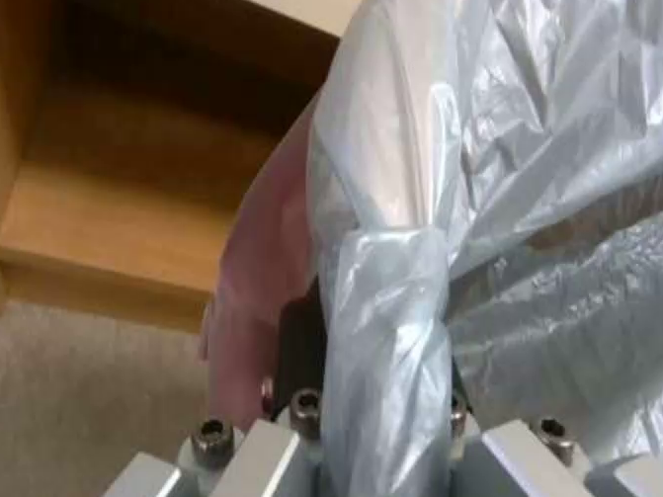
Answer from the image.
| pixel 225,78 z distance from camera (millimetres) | 588 |
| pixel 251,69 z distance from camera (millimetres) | 622 |
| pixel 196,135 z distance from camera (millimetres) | 513 |
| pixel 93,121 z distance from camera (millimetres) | 459 |
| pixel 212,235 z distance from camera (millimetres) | 450 |
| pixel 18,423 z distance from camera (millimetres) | 358 |
